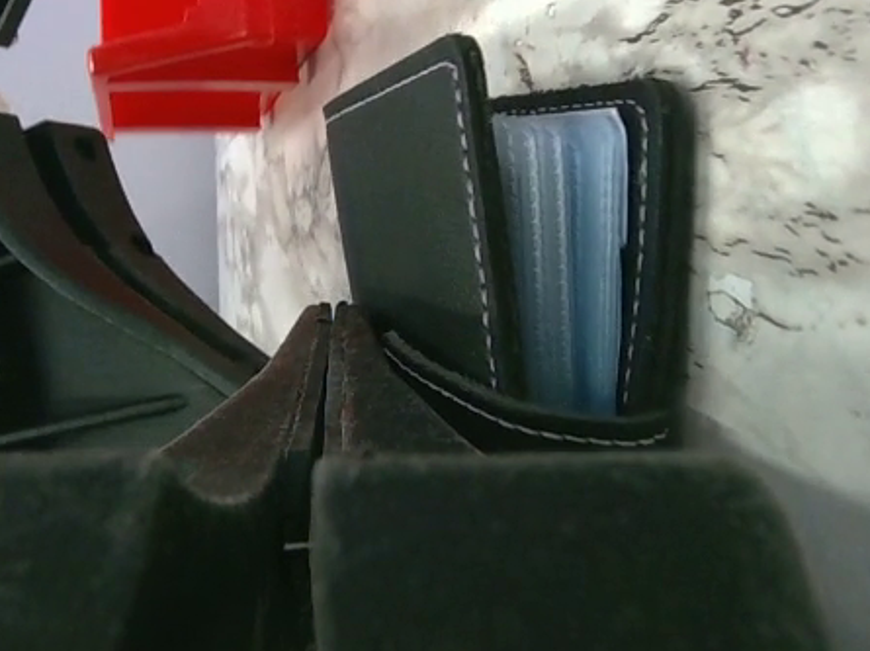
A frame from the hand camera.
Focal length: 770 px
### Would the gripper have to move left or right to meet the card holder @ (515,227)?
right

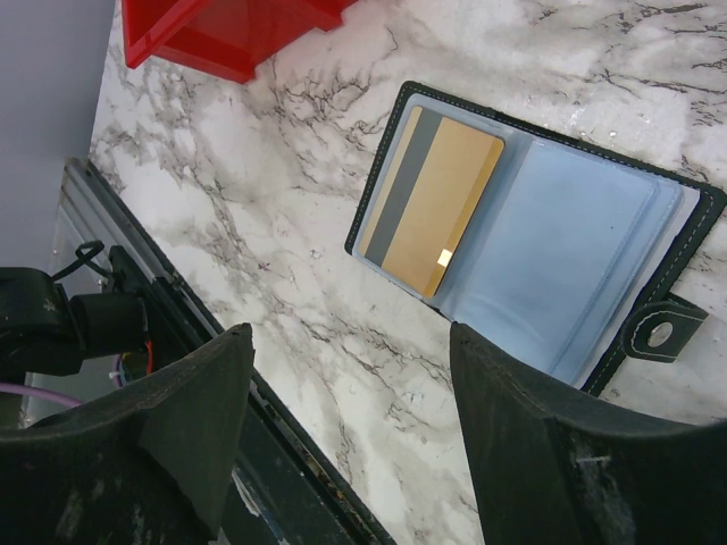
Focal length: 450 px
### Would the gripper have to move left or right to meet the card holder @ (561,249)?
right

